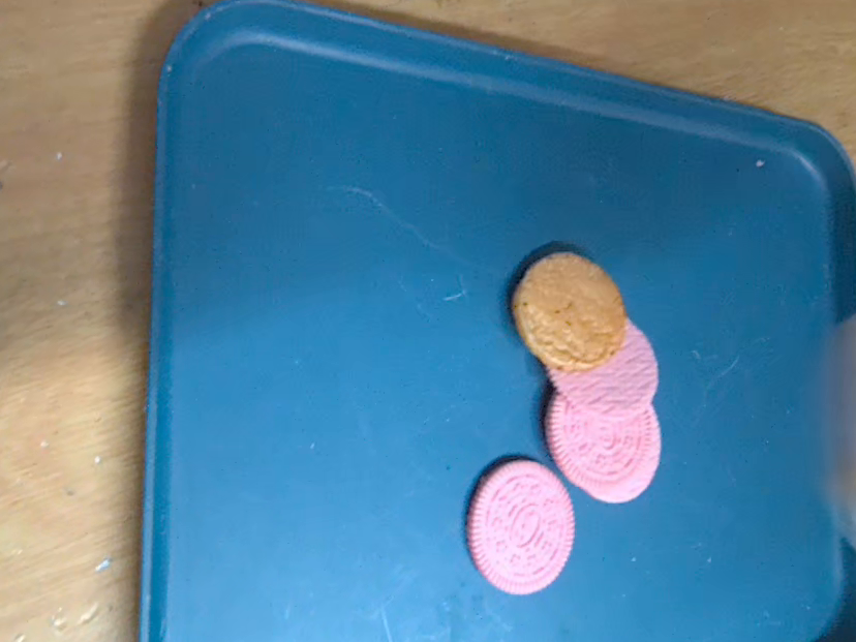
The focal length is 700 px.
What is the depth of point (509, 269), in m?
0.252
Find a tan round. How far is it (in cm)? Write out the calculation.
Position in the image: (569, 308)
Edges: (530, 264), (607, 360)
Size in pixels = sqrt((607 - 530)^2 + (360 - 264)^2) = 123 px
Real size: about 4.2 cm
Distance from the camera = focal length * real size / size in pixels = 700 * 4.2 / 123 = 23.9 cm
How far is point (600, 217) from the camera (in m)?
0.269
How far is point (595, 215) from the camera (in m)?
0.268
